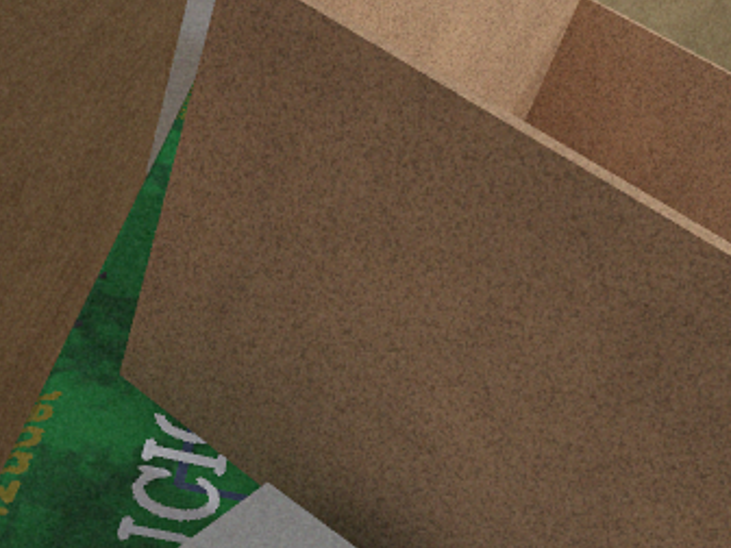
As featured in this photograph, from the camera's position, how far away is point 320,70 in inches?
10.89

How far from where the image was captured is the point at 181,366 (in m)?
0.346

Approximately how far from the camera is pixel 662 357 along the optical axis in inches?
9.28

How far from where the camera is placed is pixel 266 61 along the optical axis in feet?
0.943

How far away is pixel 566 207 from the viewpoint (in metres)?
0.241

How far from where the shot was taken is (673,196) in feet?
1.670

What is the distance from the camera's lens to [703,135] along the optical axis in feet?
1.610
